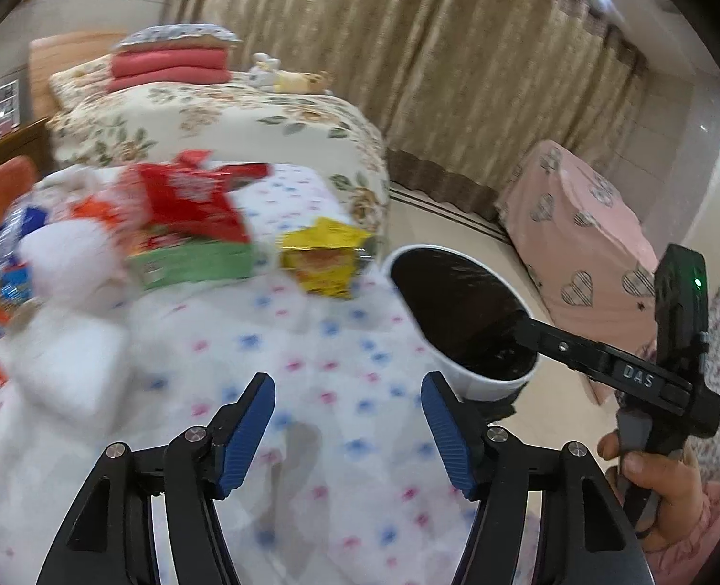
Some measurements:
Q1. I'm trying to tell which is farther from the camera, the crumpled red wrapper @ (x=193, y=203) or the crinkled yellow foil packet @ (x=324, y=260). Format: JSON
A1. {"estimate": "crinkled yellow foil packet"}

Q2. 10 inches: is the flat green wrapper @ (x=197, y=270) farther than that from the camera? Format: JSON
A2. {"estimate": false}

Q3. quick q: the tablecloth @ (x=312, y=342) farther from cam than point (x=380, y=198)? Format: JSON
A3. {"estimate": false}

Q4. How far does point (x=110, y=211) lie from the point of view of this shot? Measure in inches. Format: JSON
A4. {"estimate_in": 5.4}

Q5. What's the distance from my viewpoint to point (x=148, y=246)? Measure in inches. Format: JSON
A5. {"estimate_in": 6.0}

